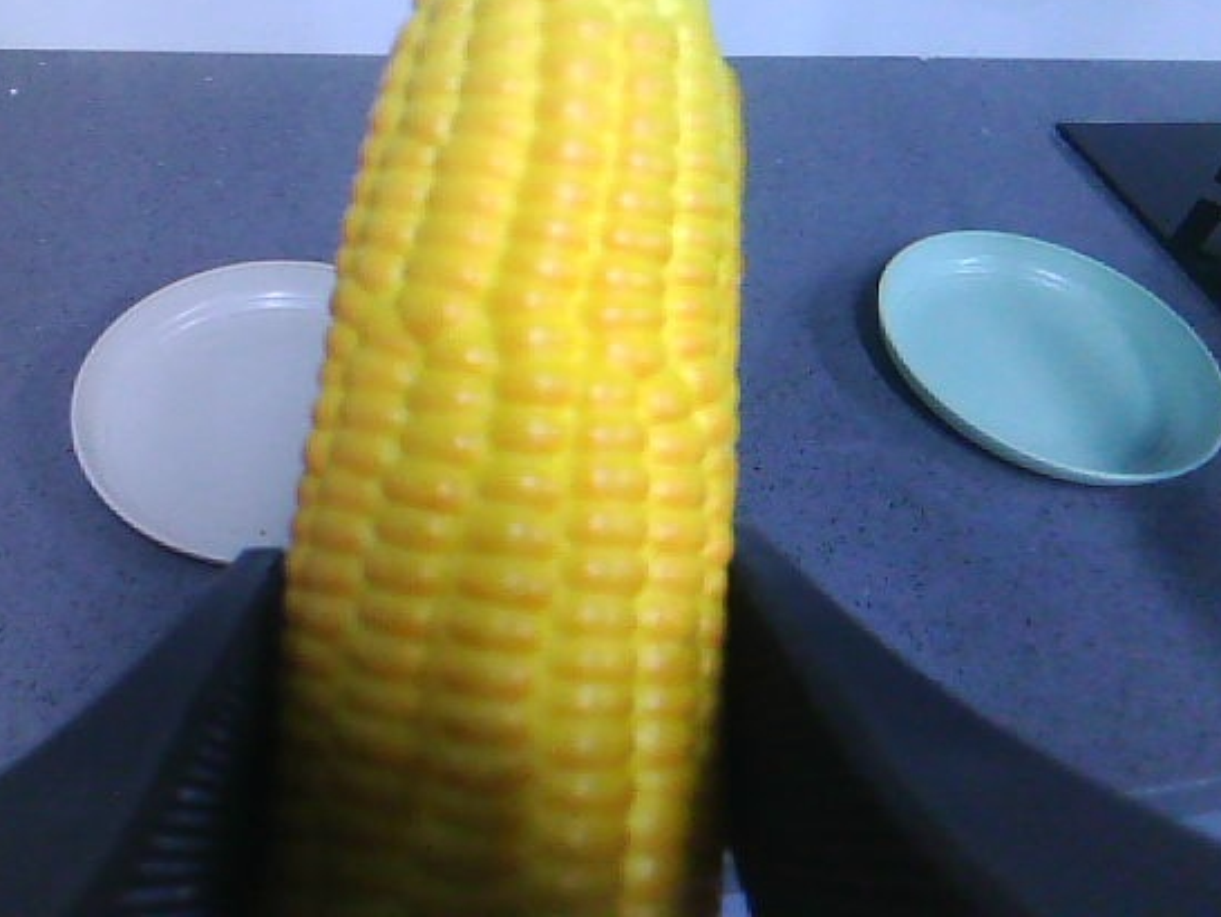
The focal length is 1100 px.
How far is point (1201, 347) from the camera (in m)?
0.651
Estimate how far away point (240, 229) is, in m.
0.664
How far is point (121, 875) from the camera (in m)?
0.067
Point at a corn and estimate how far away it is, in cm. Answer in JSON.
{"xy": [508, 558], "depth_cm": 9.1}
